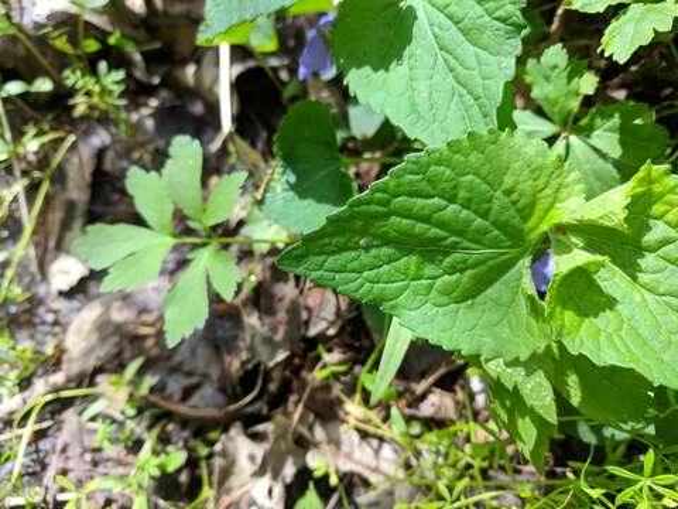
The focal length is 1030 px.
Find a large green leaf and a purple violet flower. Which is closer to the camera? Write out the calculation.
Large green leaf: pixel (451, 242), depth ≈ 21.8 cm
Purple violet flower: pixel (317, 51), depth ≈ 28.6 cm
Compare the depths: 21.8 < 28.6
Closer: large green leaf
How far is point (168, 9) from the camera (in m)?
0.32
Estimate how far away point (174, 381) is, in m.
0.30
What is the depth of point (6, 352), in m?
0.31
